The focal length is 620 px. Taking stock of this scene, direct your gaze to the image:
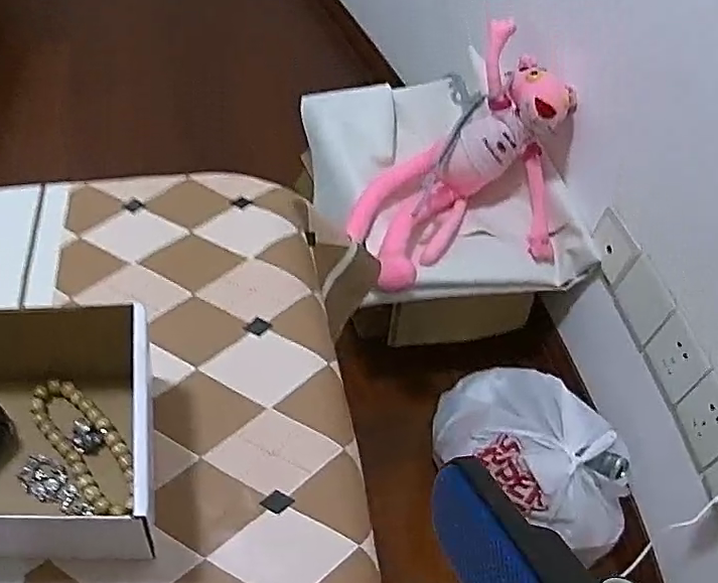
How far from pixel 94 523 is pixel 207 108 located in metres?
1.215

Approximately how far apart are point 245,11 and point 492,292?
127.4 centimetres

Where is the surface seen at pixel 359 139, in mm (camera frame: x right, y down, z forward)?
(6, -239, 968)

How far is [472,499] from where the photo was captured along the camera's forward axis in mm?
101

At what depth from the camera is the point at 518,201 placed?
0.907m

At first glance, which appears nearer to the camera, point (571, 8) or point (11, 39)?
point (571, 8)

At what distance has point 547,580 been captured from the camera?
80 millimetres

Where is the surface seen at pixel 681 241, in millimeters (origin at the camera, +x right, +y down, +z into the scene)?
(393, -57, 672)

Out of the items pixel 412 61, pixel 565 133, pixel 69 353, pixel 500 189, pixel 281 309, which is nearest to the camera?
pixel 69 353

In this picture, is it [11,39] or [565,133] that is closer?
[565,133]

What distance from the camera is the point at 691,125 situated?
0.623 metres

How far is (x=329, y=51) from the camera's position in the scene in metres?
1.573

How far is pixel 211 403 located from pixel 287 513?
0.082 metres

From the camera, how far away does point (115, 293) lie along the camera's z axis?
39.5cm

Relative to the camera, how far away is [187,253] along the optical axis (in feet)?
1.411

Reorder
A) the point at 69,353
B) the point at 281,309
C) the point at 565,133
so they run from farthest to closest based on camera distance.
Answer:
1. the point at 565,133
2. the point at 281,309
3. the point at 69,353

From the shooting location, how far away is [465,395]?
828mm

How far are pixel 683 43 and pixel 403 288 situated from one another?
0.446 meters

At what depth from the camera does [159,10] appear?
63.67 inches

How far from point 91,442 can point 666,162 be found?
0.679m

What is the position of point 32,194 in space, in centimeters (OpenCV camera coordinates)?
(-25.6, -7.9, 44.1)

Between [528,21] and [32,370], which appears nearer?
[32,370]

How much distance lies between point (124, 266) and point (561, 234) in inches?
25.29
